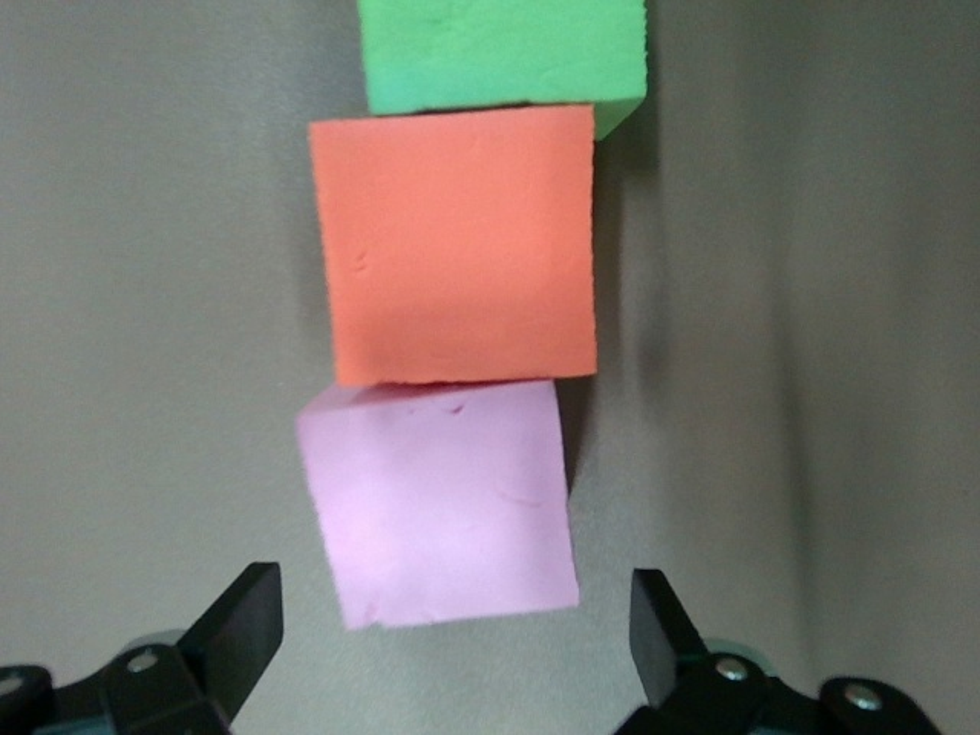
How far is it from the fingertips to the orange block at (457, 215)? (Unit: cm) Return JSON.
=> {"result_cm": 10.3}
Which way and how far, horizontally and vertically, to line the fingers up with the lilac-pink block at (440, 490)? (Unit: cm) Return JSON. Use signs: + is right and up.
=> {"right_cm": -0.2, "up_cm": 3.7}
The gripper should point straight at the green block at (437, 54). How far must it move in each in-plane direction? (Unit: cm) Return JSON. Use signs: + is right and up.
=> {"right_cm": -0.2, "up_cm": 13.2}
